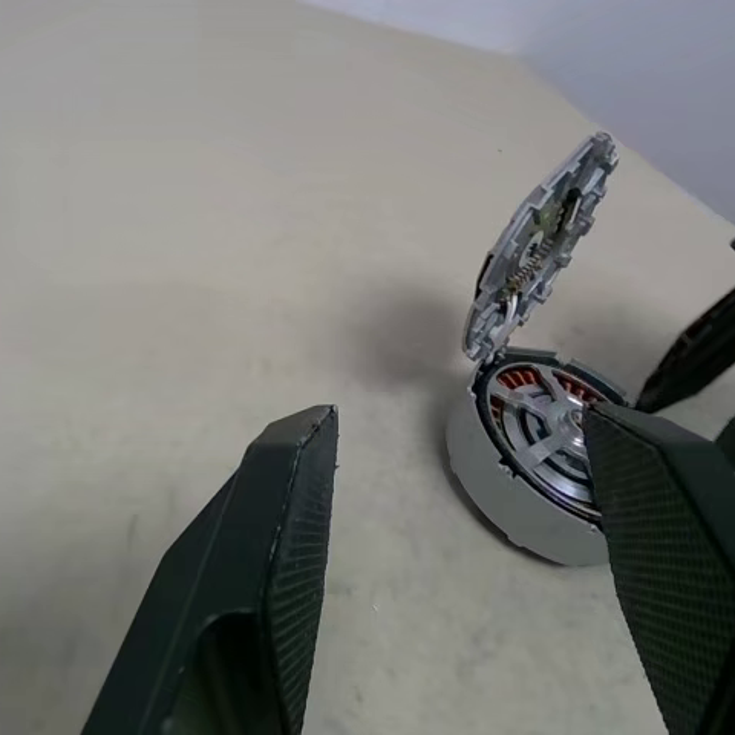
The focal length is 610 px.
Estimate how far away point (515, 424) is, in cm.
23.2
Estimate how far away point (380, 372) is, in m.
0.27
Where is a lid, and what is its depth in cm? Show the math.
Position in the image: (532, 251)
Endpoints: (466, 353), (610, 136)
Apparent size = √((610 − 466)² + (353 − 136)²) = 260 px
Physical size ≈ 8.9 cm
Distance = focal length × physical size ÷ apparent size = 610 × 8.9 ÷ 260 = 20.9 cm
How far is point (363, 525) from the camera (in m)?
0.21
